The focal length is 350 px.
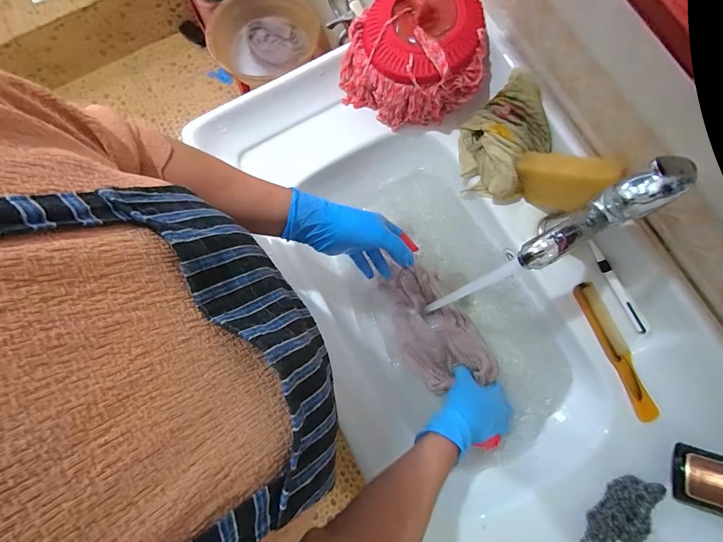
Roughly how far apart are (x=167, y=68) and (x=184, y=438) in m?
1.86

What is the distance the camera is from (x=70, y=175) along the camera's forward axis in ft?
0.61

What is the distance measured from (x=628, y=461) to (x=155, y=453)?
57.7 cm

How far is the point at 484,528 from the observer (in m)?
0.46

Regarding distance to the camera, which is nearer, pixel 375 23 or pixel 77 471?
pixel 77 471

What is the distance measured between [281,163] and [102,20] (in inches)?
59.20

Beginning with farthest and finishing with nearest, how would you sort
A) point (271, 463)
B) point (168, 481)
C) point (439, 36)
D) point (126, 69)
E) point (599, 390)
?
point (126, 69)
point (599, 390)
point (439, 36)
point (271, 463)
point (168, 481)

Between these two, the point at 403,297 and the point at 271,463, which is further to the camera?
the point at 403,297

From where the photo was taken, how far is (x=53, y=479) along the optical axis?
0.384 ft

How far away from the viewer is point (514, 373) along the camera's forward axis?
57.1 cm

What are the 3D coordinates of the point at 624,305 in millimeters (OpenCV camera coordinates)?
(373, 50, 494)

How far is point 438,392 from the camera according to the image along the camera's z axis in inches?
20.79

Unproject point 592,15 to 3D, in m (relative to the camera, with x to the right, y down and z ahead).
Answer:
(0.262, -0.291, 0.395)

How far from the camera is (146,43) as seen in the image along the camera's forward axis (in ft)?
5.23

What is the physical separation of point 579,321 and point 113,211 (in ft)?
2.06

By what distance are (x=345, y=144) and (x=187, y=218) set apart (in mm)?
394

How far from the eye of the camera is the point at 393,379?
539 millimetres

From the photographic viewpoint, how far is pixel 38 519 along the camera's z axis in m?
0.11

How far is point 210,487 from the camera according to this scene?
15.5cm

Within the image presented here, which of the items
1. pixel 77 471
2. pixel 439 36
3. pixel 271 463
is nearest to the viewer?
pixel 77 471

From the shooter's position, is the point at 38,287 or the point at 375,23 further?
the point at 375,23

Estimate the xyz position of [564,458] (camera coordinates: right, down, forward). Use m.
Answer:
(0.284, 0.263, 0.487)

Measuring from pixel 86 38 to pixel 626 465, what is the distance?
2.23 m
